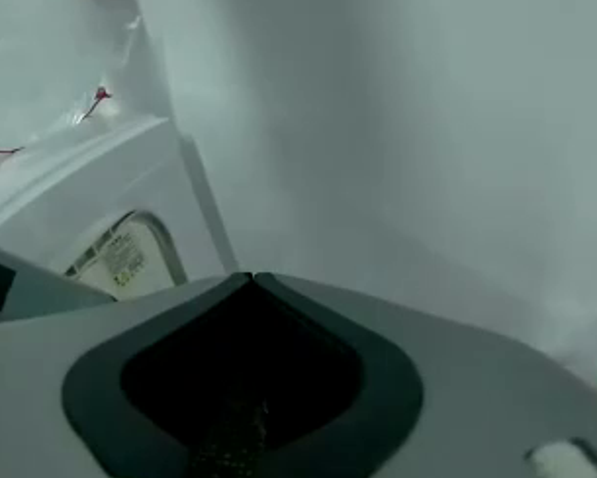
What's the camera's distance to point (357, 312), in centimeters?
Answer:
9.2 centimeters
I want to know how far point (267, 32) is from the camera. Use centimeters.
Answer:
26.9 centimeters
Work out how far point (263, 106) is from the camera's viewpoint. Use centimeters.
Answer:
33.6 centimeters
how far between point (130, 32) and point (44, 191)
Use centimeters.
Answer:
25.0 centimeters
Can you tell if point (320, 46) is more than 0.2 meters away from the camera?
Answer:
yes
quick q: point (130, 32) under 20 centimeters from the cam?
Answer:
no
